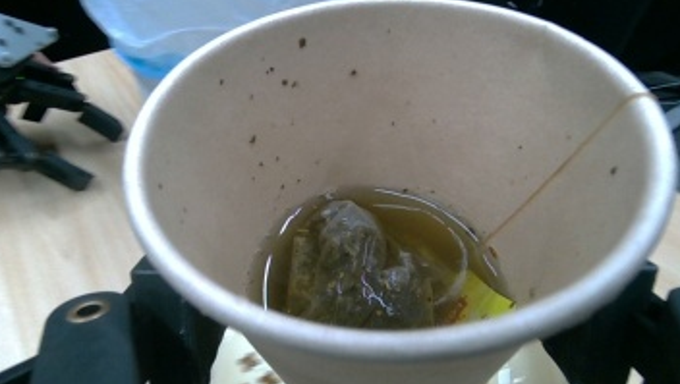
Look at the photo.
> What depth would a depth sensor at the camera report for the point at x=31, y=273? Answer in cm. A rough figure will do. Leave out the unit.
30
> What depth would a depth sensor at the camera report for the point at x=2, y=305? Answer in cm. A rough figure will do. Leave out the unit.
28
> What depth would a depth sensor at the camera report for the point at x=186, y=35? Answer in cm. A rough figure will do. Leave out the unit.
25
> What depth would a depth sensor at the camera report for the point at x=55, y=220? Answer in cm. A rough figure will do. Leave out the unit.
34
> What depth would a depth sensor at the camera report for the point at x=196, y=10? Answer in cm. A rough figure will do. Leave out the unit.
24
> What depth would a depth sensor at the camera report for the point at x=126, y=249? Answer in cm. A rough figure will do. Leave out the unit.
32
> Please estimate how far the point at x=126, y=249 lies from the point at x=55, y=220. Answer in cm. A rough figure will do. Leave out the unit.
7
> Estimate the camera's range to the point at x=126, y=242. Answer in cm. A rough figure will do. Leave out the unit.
33
